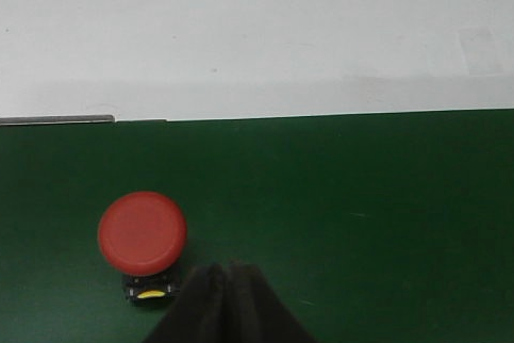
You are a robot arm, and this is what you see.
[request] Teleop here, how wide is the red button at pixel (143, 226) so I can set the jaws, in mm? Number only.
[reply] 40
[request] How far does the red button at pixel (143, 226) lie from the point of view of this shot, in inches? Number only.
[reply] 9.6
